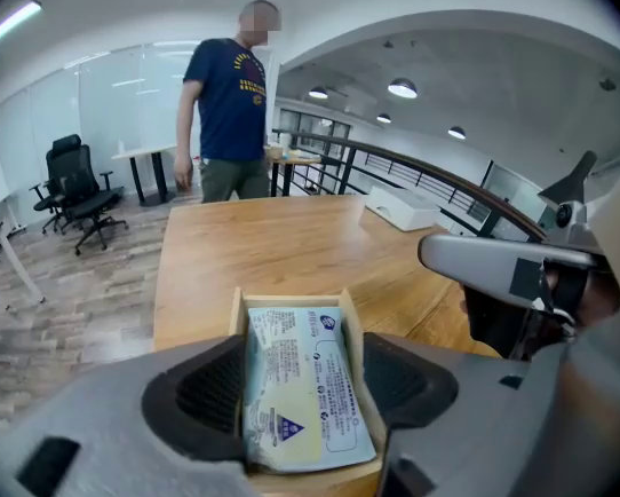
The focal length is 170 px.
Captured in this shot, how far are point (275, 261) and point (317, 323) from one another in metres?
0.182

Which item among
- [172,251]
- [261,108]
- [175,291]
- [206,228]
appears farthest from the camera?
[261,108]

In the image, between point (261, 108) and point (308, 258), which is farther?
point (261, 108)

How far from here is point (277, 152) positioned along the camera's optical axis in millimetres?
1177

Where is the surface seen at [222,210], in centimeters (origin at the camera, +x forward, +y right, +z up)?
(45.0, -24.6, 11.0)

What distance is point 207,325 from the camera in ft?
0.650

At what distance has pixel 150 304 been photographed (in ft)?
2.891

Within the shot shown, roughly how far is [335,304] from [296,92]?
6.026 meters

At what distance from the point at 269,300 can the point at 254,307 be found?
17 mm

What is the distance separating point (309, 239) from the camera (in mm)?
399

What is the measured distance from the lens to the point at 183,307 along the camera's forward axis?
0.686 feet

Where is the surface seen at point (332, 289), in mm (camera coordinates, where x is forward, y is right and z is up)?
(292, 39, -70)

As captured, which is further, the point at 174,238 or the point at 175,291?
the point at 174,238

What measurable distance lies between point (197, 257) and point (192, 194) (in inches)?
108.81

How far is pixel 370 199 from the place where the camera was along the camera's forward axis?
62.6cm

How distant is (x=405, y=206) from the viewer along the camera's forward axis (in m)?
0.515

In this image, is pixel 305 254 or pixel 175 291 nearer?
pixel 175 291

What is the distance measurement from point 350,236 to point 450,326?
30.4 centimetres

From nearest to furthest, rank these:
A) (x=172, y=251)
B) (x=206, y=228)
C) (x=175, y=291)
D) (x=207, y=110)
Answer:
(x=175, y=291) < (x=172, y=251) < (x=206, y=228) < (x=207, y=110)

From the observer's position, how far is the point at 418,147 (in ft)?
16.252

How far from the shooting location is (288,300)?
0.177 m

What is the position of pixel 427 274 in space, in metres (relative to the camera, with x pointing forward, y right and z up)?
(0.378, 0.288, -0.062)

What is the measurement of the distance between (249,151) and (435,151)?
6.328m
